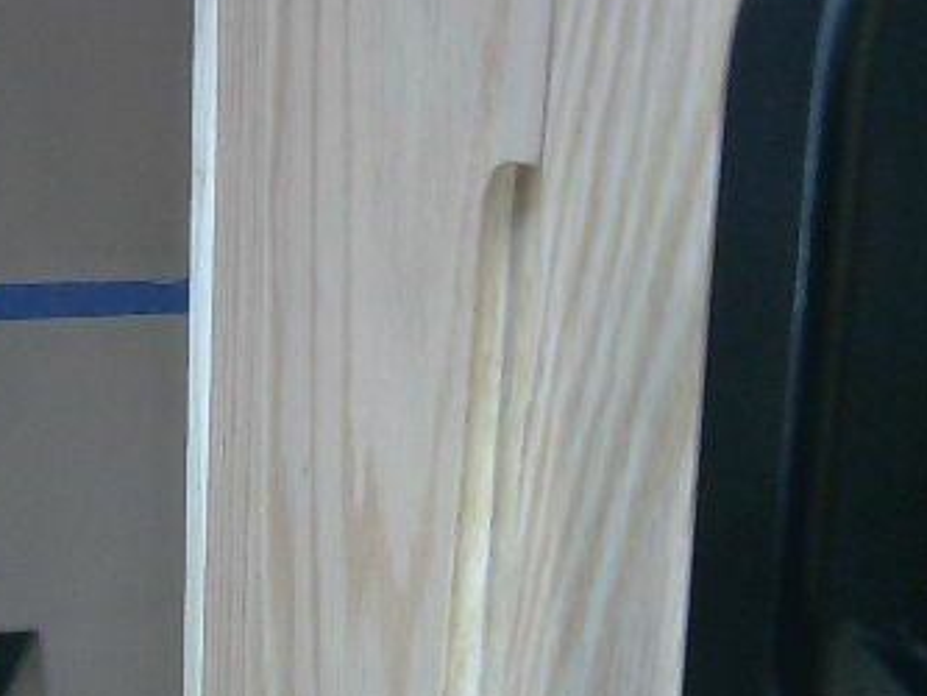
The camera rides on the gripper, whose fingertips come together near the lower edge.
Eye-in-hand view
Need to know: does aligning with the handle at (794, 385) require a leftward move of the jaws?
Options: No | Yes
No

